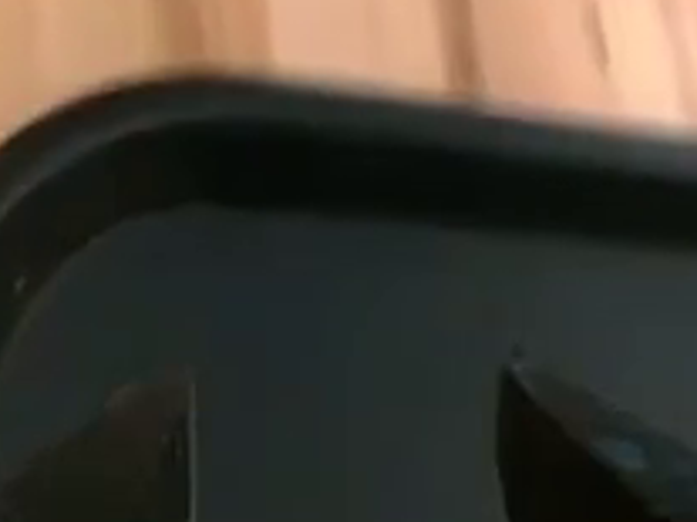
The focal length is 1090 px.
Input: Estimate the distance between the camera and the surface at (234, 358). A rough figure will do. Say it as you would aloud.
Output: two hundred thirteen millimetres
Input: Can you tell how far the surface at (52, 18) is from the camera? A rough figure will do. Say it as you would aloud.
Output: two hundred twenty-two millimetres
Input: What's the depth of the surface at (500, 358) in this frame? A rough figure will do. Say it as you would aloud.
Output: two hundred thirty-eight millimetres
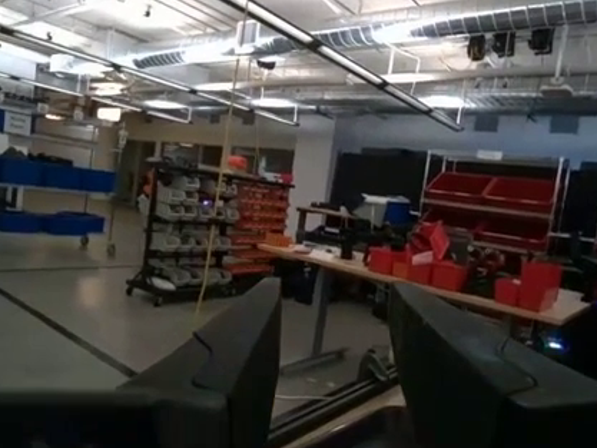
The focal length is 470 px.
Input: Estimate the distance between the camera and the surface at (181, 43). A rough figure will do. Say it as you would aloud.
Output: four thousand nine hundred sixty-three millimetres
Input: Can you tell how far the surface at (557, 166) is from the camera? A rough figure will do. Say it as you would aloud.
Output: three thousand two hundred forty-nine millimetres
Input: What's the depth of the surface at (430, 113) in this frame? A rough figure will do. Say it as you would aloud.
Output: five thousand seventy-five millimetres
